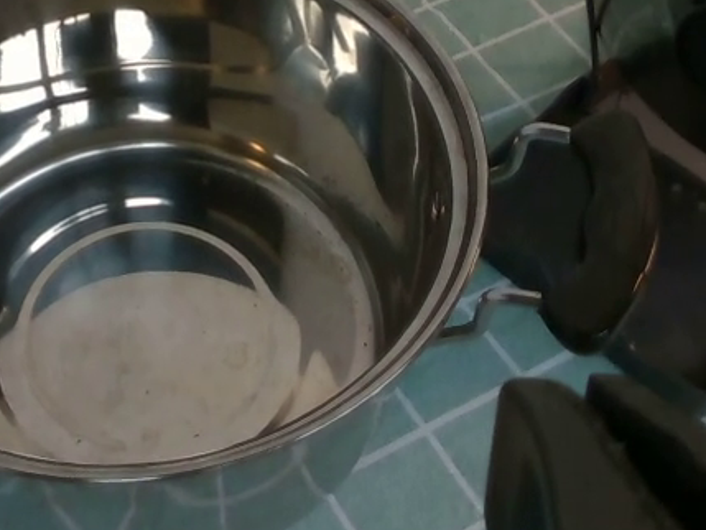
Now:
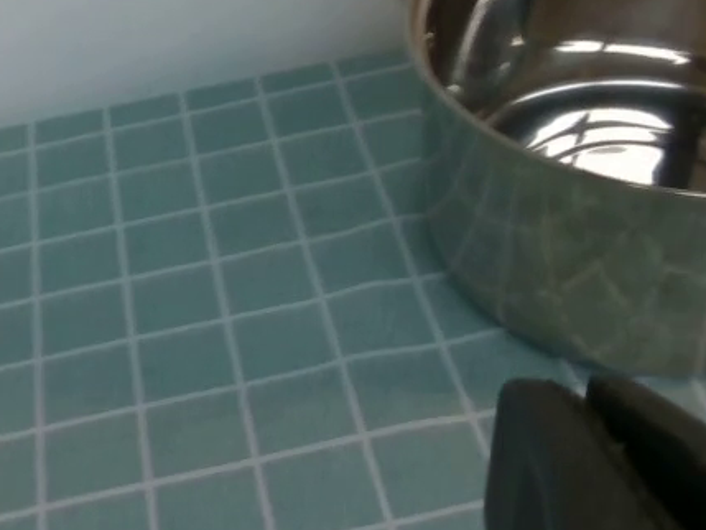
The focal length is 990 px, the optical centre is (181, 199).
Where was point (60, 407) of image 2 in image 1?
out of view
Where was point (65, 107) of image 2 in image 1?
out of view
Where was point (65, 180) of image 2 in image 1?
out of view
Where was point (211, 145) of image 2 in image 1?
out of view
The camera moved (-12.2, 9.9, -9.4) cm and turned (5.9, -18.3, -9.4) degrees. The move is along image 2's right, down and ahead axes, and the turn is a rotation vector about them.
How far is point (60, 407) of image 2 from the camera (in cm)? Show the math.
In image 1: out of view, so can't triangulate
Depth by eye: about 49.1 cm
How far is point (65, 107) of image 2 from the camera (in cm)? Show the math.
In image 1: out of view, so can't triangulate
Depth by eye: about 66.0 cm
